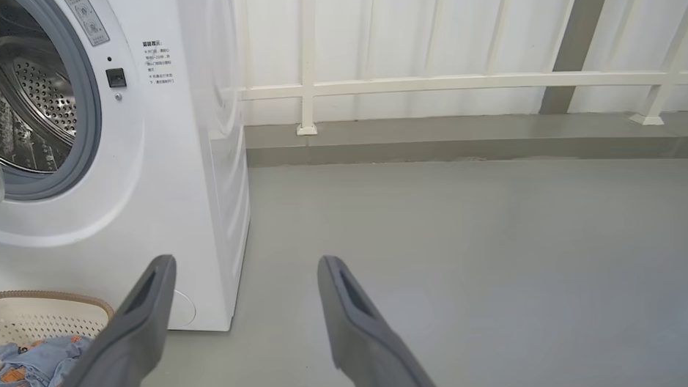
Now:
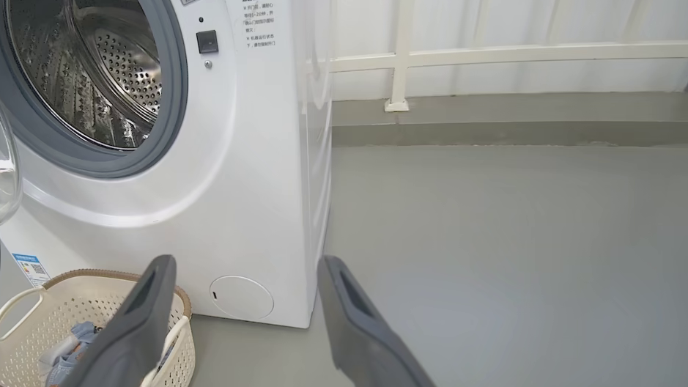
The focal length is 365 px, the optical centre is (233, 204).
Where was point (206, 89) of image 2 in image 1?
[117, 118]
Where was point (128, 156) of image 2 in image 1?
[48, 178]
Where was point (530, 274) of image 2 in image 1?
[414, 269]
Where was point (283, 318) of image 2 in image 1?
[205, 324]
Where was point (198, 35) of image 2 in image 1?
[108, 72]
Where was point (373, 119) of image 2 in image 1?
[286, 141]
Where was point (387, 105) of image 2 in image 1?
[299, 130]
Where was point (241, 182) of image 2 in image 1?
[155, 200]
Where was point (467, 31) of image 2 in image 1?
[361, 65]
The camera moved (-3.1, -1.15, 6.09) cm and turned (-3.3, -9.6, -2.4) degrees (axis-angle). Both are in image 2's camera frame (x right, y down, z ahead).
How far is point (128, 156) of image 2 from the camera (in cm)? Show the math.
Same point in image 1: (48, 178)
Lens distortion: small
With the camera's turn undone = (48, 178) rotated by (3.3, 9.6, 2.4) degrees = (120, 153)
Parallax in x = 120 - 128 = -8 px, too small to triangulate
Depth: about 49.5 cm
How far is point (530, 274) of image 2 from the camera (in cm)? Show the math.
Same point in image 1: (414, 269)
Lens distortion: too large to triangulate
Depth: about 61.8 cm
